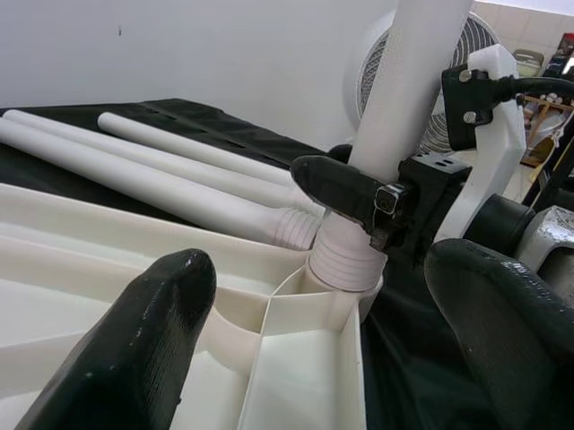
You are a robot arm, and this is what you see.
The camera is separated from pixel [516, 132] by 6.5 inches.
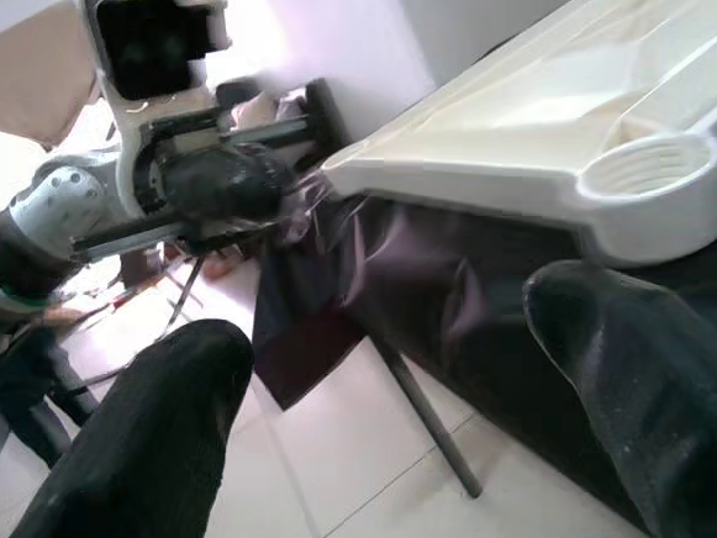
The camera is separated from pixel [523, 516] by 34.3 inches.
